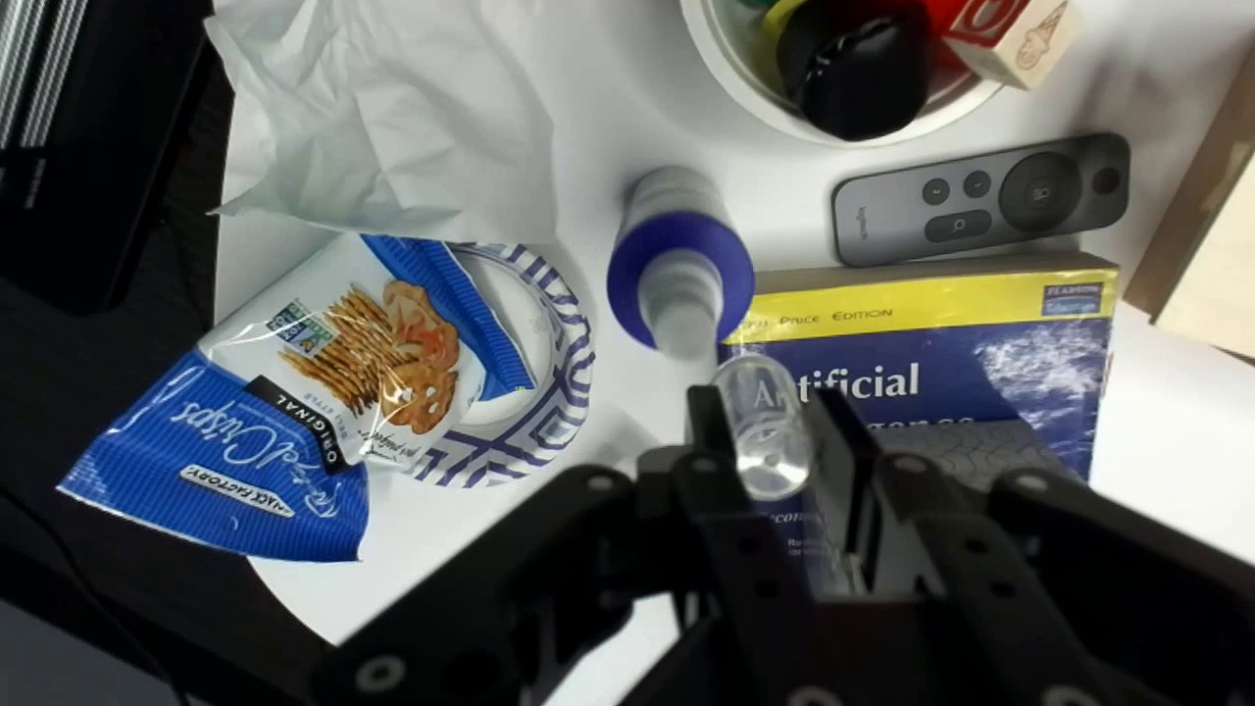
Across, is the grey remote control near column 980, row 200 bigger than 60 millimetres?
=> Nope
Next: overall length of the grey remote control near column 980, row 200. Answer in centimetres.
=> I'd guess 14.0 centimetres.
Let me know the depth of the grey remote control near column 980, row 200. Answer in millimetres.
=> Estimated at 352 millimetres.
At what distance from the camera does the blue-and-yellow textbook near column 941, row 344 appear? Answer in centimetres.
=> Estimated at 34.4 centimetres.
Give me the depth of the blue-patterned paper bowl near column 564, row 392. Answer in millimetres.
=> Approximately 383 millimetres.
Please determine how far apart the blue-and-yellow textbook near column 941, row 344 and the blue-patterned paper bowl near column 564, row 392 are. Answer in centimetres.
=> The distance is about 19.0 centimetres.
